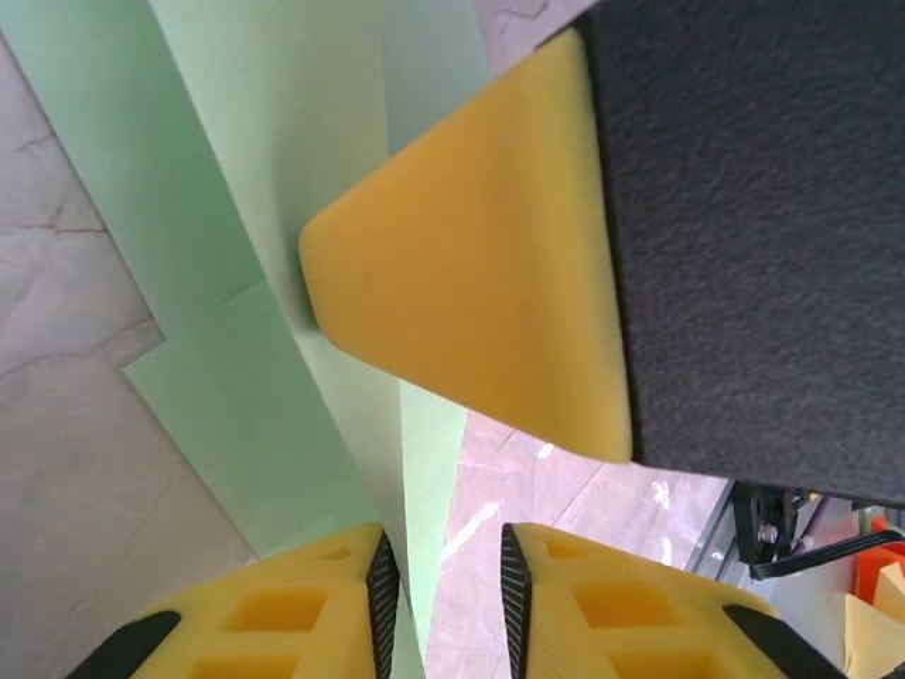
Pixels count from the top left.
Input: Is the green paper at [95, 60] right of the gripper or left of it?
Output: left
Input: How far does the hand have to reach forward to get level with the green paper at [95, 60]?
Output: 1.9 centimetres
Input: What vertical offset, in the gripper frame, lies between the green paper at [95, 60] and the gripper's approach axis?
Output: up by 7.4 centimetres
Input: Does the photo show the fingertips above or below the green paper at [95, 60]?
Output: below
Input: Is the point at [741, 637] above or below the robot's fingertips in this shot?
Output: below
